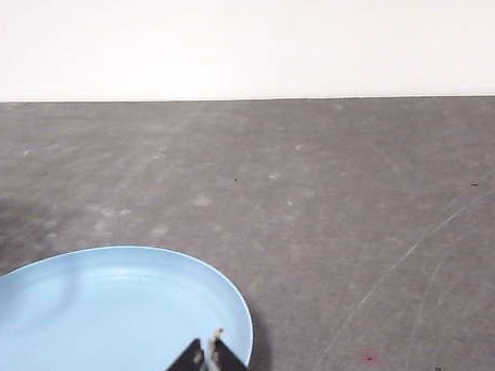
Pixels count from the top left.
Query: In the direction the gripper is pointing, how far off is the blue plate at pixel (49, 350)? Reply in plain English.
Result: The blue plate at pixel (49, 350) lies ahead of the gripper tips, along the gripper axis, by 155 millimeters.
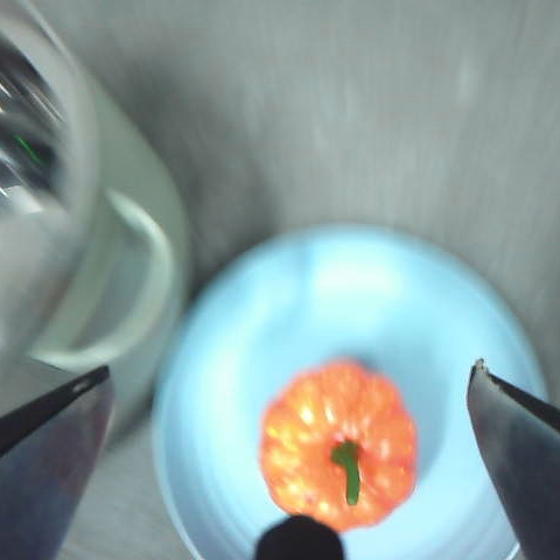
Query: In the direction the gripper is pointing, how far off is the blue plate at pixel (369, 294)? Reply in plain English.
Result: The blue plate at pixel (369, 294) lies ahead of the gripper tips, along the gripper axis, by 169 millimeters.
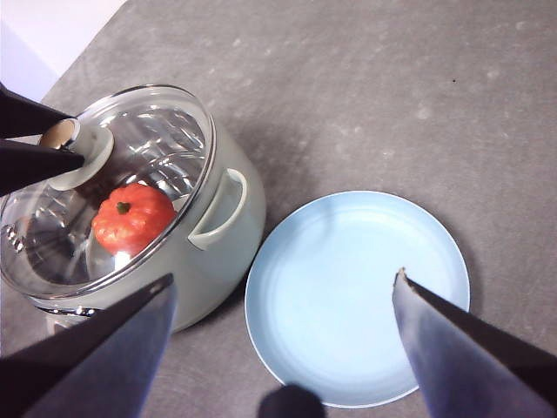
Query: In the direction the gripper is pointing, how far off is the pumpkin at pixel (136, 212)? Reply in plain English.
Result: The pumpkin at pixel (136, 212) lies ahead of the gripper tips, along the gripper axis, by 235 millimeters.
